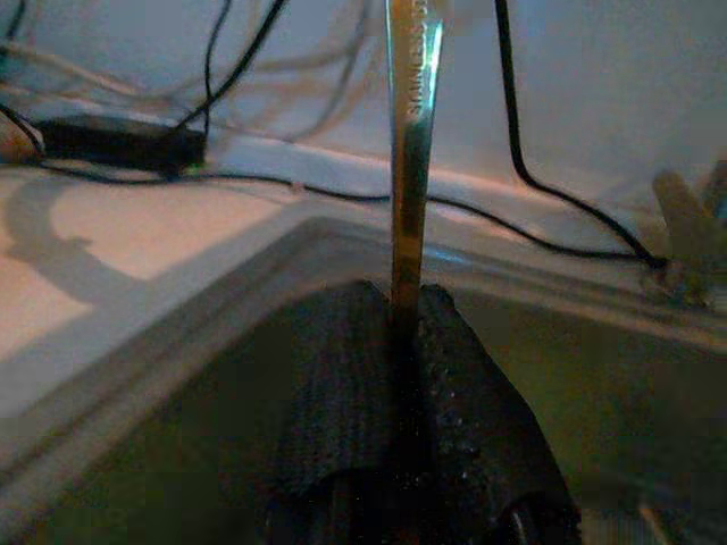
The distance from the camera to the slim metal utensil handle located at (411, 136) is 7.5 centimeters.
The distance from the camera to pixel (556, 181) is 34.2 centimeters.
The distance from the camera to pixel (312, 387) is 6.7 centimeters.
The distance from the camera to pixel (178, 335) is 20.5 centimeters.
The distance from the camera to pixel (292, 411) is 6.6 centimeters.
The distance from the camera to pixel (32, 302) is 21.7 centimeters.
